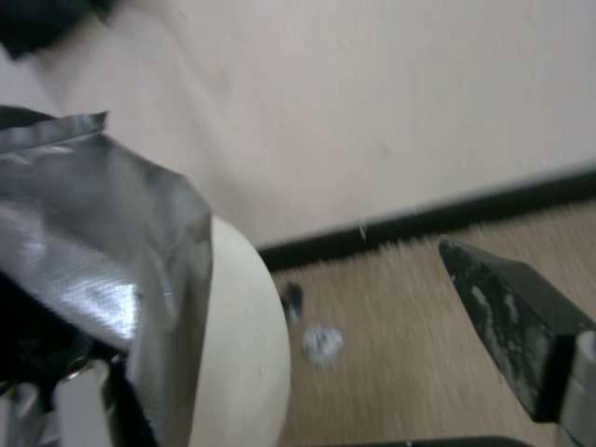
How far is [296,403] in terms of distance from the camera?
44.4 centimetres

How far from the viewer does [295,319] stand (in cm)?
50.9

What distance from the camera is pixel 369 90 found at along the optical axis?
37.3 centimetres

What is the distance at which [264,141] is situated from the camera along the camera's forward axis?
0.423 m

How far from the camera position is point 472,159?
1.397ft

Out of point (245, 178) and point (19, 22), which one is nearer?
point (19, 22)

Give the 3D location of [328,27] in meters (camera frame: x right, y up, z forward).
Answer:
(0.034, 0.165, 0.333)

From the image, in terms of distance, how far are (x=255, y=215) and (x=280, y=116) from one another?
6.01 inches

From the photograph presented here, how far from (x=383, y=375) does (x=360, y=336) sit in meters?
0.056

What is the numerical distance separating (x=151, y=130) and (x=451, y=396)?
472 mm

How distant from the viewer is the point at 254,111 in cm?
39.7

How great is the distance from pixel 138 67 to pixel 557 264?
0.584 m

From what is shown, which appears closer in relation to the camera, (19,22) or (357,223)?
(19,22)

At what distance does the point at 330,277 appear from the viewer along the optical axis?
1.720 ft

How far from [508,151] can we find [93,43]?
540mm

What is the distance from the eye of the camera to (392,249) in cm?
51.2

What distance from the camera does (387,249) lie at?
1.689ft

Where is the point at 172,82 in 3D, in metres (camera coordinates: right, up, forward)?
(-0.156, 0.135, 0.377)

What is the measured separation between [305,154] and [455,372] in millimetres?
293

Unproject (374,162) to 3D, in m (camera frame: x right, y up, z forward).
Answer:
(0.109, 0.069, 0.436)
